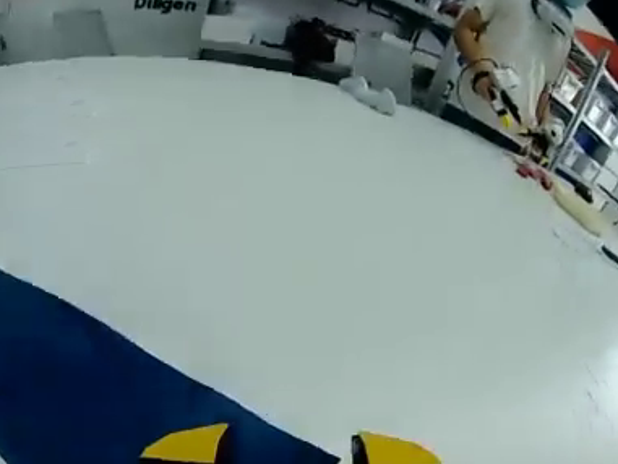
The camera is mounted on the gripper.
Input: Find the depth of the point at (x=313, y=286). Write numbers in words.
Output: twenty-two centimetres
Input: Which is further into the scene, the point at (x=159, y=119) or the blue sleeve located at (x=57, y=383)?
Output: the point at (x=159, y=119)
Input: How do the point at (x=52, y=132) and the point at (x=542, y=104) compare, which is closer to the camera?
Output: the point at (x=52, y=132)
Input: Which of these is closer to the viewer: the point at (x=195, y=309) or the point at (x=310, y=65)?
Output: the point at (x=195, y=309)
